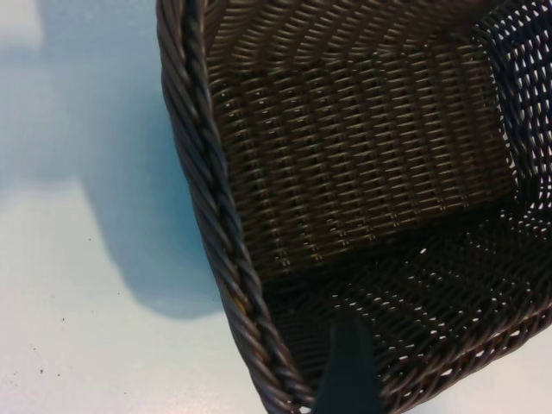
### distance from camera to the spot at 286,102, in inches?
approx. 8.0 in

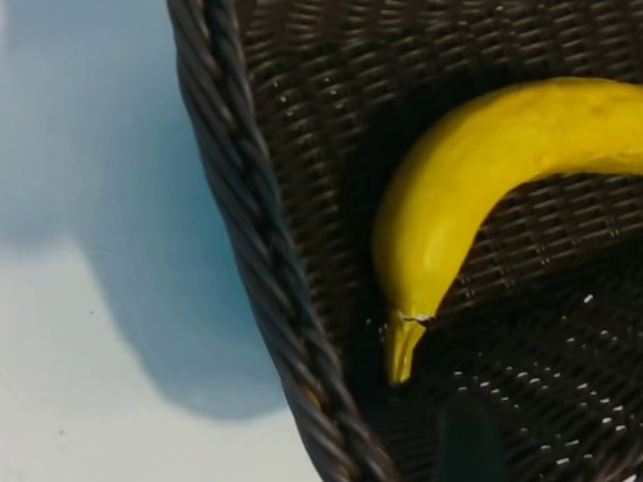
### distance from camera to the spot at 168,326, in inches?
approx. 7.6 in

